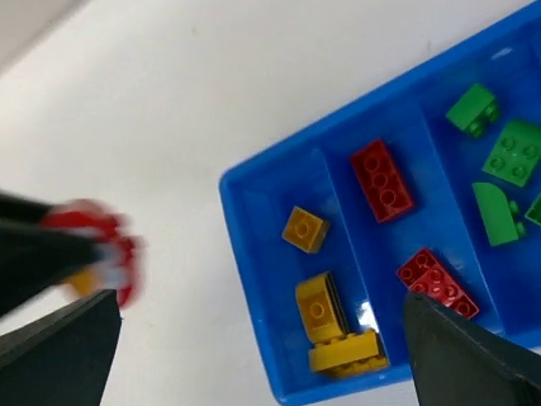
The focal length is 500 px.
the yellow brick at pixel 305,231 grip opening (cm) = 4
